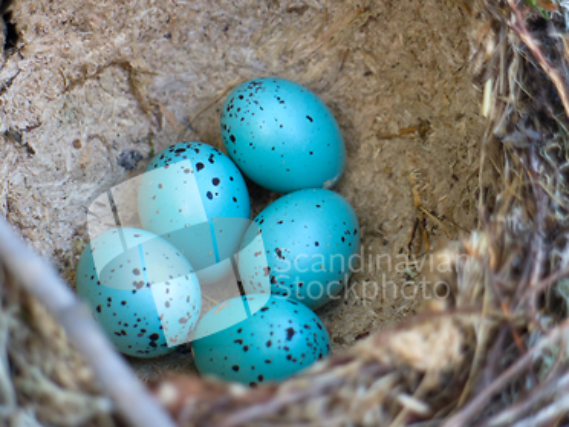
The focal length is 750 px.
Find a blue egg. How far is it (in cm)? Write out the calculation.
Position in the image: (259, 338)
Edge pixels: (191, 345), (326, 334)
Size in the image = √((326 − 191)² + (345 − 334)²) = 135 px
Physical size ≈ 2.4 cm
Distance = focal length × physical size / size in the image = 750 × 2.4 / 135 = 13.3 cm
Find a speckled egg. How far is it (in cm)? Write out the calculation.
Position in the image: (196, 205)
Edge pixels: (170, 146), (225, 274)
Size in the image = √((225 − 170)² + (274 − 146)²) = 139 px
Physical size ≈ 2.8 cm
Distance = focal length × physical size / size in the image = 750 × 2.8 / 139 = 15.1 cm
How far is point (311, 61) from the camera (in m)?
0.17
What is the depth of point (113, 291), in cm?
13.5
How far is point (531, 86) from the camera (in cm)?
12.4
